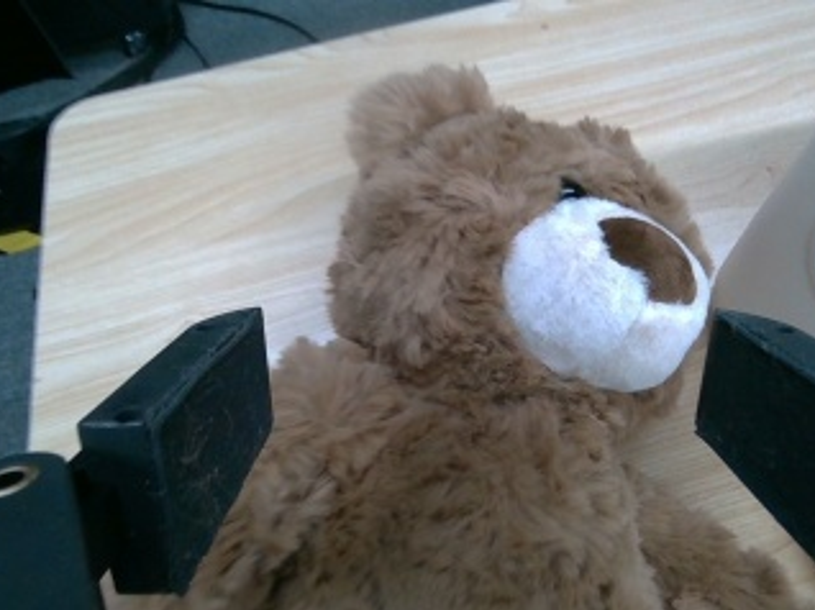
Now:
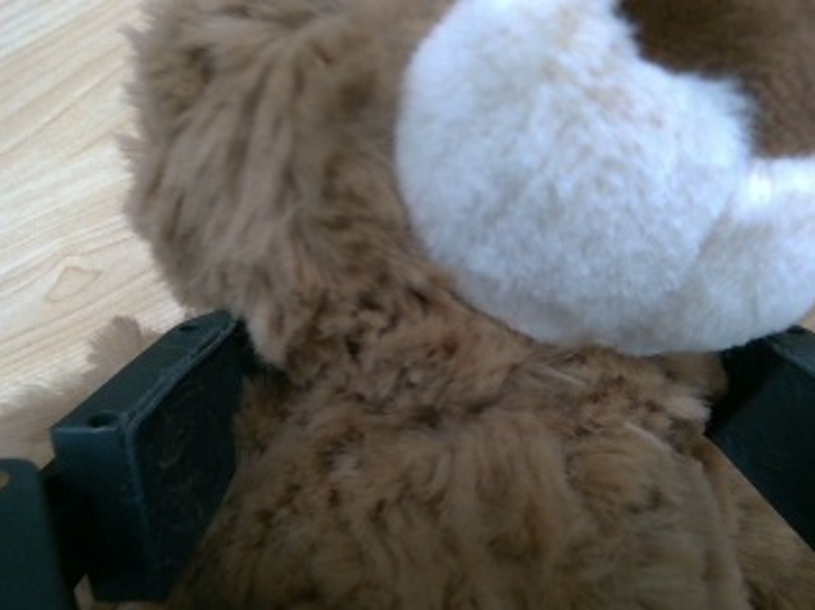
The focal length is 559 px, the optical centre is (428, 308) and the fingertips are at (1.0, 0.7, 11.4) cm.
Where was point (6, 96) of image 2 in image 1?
[157, 199]
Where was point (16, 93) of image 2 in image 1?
[165, 198]
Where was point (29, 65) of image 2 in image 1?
[177, 181]
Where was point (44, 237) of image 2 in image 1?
[173, 298]
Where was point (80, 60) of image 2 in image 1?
[215, 183]
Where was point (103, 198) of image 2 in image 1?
[220, 277]
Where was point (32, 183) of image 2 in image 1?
[169, 260]
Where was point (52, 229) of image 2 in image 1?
[179, 293]
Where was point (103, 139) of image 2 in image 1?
[227, 237]
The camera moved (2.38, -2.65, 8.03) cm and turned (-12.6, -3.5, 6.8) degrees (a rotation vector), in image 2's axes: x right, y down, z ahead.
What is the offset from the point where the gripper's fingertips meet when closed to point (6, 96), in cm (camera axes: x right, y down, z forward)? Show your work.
Match in image 1: (157, 199)
Lens distortion: small
Corrected for the turn = (157, 199) rotated by (12.6, 3.5, -6.8) degrees = (164, 102)
Parallax in x = 164 − 6 = 158 px
Pixels from centre = 164 − 428 = -264 px
Depth = (focal length × move right − pixels from centre × move ahead) ÷ parallax = (559 × 2.38 − (-264) × 8.03) ÷ 158 = (1330.42 − (-2119.92)) ÷ 158 = 3450.34 ÷ 158 = 21.8 cm
Right of the camera ≈ -16.7 cm
Down from the camera ≈ -8.4 cm
Offset = (right, down, depth) − fingertips = (-16.7, -8.4, 21.8) − (1.0, 0.7, 11.4) = (-17.7, -9.1, 10.4) cm
Between the fingers? no
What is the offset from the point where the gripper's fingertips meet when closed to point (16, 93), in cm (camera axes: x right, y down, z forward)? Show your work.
Match in image 1: (165, 198)
Lens distortion: small
Corrected for the turn = (165, 198) rotated by (12.6, 3.5, -6.8) degrees = (172, 100)
Parallax in x = 172 − 16 = 156 px
Pixels from centre = 172 − 428 = -256 px
Depth = (focal length × move right − pixels from centre × move ahead) ÷ parallax = (559 × 2.38 − (-256) × 8.03) ÷ 156 = (1330.42 − (-2055.68)) ÷ 156 = 3386.1 ÷ 156 = 21.7 cm
Right of the camera ≈ -16.2 cm
Down from the camera ≈ -8.5 cm
Offset = (right, down, depth) − fingertips = (-16.2, -8.5, 21.7) − (1.0, 0.7, 11.4) = (-17.2, -9.2, 10.3) cm
Between the fingers? no
